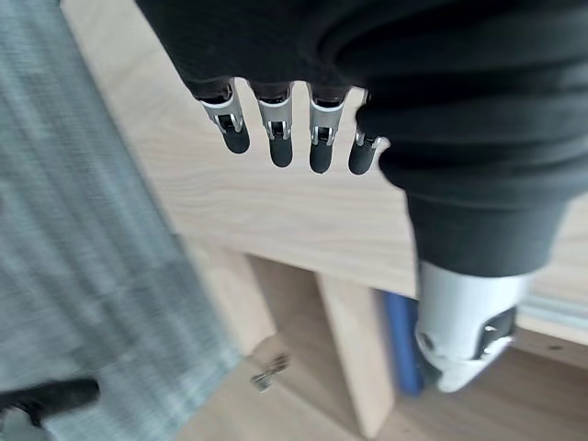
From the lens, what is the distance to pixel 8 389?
0.49 meters

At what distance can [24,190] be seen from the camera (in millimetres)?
482

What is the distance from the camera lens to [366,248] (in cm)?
33.2

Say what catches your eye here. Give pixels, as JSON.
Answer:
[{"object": "folder", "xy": [401, 341]}]

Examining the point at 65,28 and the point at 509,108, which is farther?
the point at 65,28

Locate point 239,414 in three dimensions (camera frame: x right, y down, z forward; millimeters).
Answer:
(-141, 407, 654)

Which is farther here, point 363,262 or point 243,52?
point 363,262

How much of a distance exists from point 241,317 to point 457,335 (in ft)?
2.51

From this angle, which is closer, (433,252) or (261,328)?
(433,252)

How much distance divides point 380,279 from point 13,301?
0.61 meters

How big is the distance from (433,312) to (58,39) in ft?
2.33

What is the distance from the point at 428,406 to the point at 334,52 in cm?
66.2

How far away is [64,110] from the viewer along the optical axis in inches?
19.95

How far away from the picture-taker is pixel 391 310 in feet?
1.68

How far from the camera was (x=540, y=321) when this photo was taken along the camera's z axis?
22.2cm

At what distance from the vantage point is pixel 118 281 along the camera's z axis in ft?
2.00

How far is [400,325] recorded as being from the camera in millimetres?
521

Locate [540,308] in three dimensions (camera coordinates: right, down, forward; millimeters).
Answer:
(182, 55, 218)
